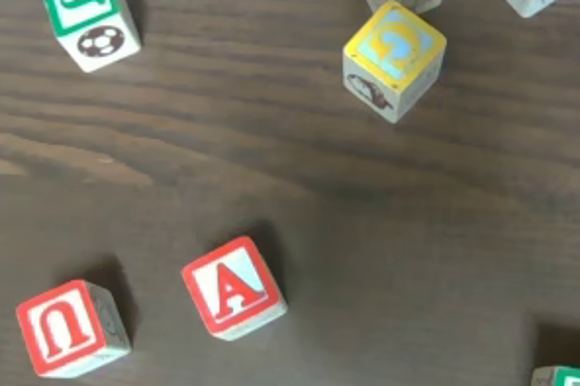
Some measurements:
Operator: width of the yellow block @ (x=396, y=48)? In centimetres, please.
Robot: Around 2.9 centimetres, I'd say.
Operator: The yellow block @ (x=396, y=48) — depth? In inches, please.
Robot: Maybe 9.8 inches.
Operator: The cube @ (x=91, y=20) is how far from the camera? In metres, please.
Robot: It's 0.272 metres away.
